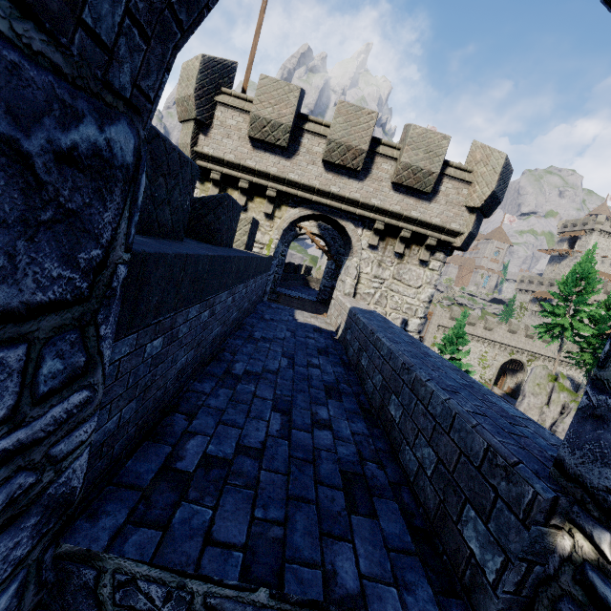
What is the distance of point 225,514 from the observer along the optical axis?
2.22 metres

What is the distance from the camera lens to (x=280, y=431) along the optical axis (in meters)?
3.45

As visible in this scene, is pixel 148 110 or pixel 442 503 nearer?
pixel 148 110

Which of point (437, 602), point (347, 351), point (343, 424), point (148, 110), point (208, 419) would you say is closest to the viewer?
point (148, 110)

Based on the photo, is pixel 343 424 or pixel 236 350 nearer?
pixel 343 424

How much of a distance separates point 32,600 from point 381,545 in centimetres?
218

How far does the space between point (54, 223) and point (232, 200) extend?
16.8ft

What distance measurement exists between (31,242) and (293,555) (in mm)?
2314

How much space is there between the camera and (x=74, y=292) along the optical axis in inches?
51.6

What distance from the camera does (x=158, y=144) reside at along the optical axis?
112 inches

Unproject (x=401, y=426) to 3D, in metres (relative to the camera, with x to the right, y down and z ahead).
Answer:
(1.14, 1.44, 3.64)

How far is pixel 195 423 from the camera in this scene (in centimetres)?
313

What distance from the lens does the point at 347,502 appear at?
270 cm

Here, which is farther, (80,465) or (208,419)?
(208,419)

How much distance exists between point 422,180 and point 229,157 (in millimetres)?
6549

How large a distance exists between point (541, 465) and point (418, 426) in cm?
128

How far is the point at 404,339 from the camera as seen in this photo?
5.57m

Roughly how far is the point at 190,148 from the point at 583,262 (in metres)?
37.3

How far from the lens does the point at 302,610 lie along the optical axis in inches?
71.8

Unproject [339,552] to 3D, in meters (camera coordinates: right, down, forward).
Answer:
(0.24, 1.77, 2.19)

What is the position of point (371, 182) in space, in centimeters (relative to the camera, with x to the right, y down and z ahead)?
(229, -424, 1056)

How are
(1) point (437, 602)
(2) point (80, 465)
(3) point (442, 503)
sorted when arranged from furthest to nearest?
(3) point (442, 503)
(1) point (437, 602)
(2) point (80, 465)

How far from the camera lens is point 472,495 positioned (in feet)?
7.45
